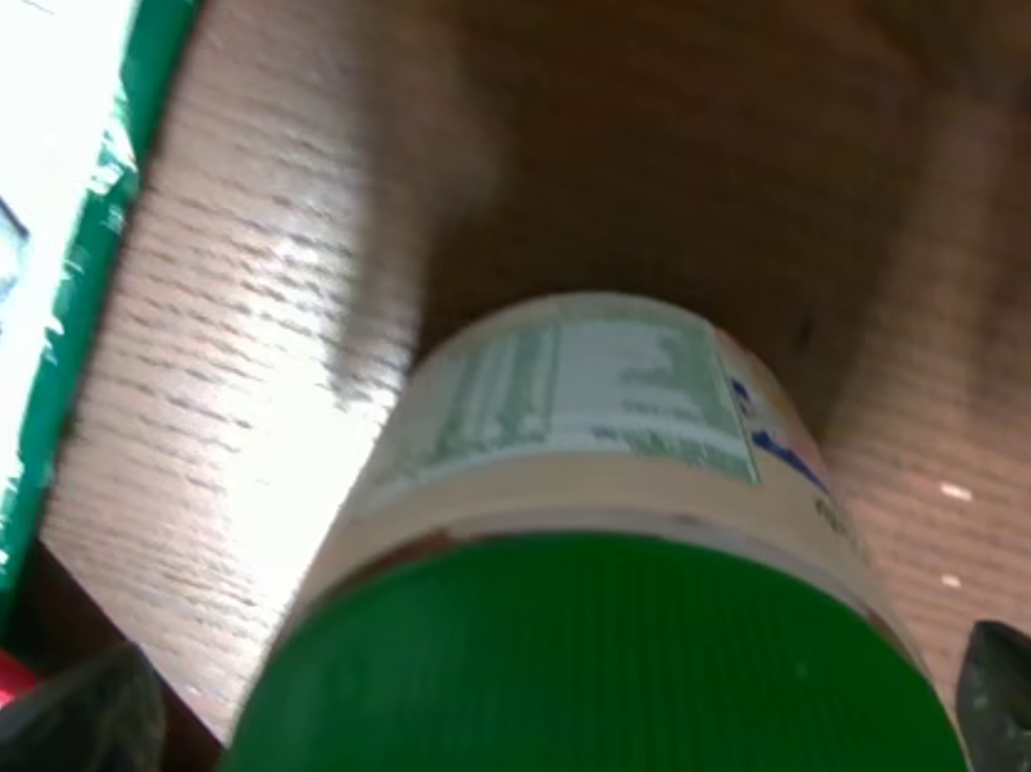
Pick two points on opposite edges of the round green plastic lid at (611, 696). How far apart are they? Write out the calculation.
True size ≈ 5.2 cm
Edges: (250, 698), (935, 696)
Apparent size = √((935 − 250)² + (698 − 696)²) = 685 px
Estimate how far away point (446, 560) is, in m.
0.061
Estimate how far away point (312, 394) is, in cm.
12.7
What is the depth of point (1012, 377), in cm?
11.8
